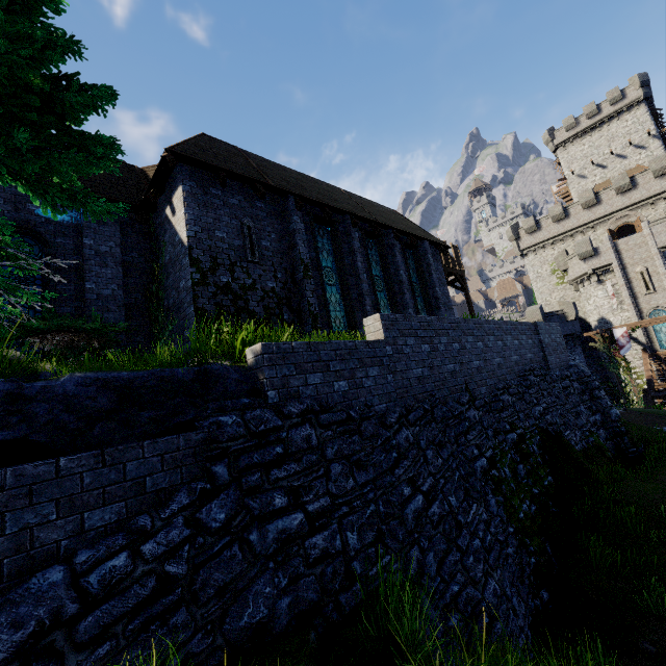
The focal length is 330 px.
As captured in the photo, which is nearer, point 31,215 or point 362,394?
point 362,394

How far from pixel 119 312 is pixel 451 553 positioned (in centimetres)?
1102

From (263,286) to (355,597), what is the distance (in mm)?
8840

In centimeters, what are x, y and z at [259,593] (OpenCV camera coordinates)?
(-82, 290, 371)

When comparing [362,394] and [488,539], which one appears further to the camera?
[488,539]

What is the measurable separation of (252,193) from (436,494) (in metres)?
10.8

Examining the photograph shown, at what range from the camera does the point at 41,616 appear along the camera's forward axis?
2.74 meters

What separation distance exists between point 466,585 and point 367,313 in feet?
30.8

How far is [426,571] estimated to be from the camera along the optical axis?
545 centimetres

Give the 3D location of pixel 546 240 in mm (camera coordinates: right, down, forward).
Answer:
(25908, -11158, 40344)

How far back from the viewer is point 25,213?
981 cm

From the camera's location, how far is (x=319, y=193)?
1459 centimetres

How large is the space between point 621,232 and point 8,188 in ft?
178

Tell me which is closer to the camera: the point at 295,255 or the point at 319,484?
the point at 319,484

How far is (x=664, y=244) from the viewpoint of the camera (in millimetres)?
30359

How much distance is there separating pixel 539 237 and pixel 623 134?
757 inches

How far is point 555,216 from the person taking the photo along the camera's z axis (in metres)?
39.2

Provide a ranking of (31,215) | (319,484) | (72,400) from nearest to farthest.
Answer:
(72,400) → (319,484) → (31,215)

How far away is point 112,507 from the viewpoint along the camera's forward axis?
346 centimetres

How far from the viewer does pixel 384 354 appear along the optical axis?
701cm

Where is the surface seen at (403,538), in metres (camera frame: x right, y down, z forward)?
(1.15, 3.36, 5.44)

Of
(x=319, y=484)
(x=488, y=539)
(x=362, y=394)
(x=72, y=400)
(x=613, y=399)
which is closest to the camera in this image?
(x=72, y=400)

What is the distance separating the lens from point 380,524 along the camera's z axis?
17.4 feet
